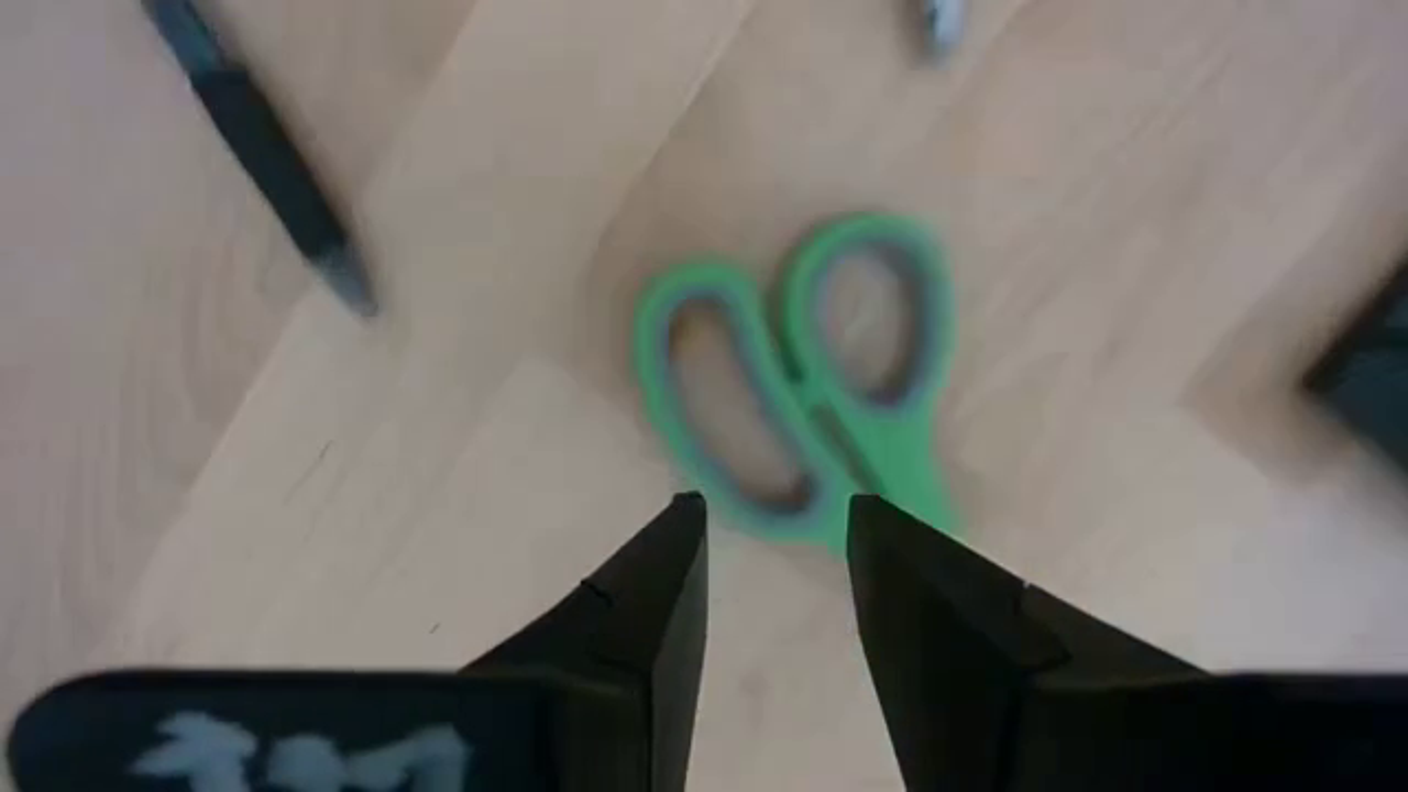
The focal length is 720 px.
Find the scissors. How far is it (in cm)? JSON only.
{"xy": [867, 458], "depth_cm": 17.2}
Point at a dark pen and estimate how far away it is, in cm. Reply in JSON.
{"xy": [236, 106], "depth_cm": 14.3}
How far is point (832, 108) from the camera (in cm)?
15.7
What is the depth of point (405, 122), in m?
0.152
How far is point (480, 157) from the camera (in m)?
0.154
